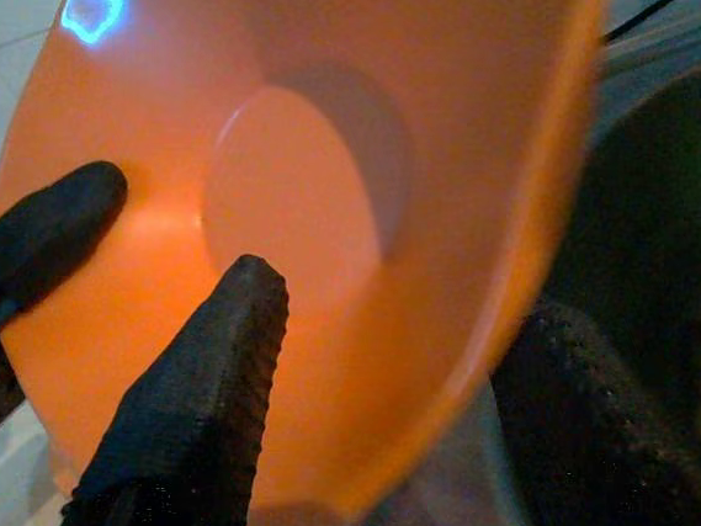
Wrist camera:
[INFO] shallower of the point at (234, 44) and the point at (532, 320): the point at (532, 320)
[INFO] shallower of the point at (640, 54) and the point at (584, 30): the point at (584, 30)
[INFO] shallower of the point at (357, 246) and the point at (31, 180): the point at (357, 246)
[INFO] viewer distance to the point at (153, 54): 19.5 cm
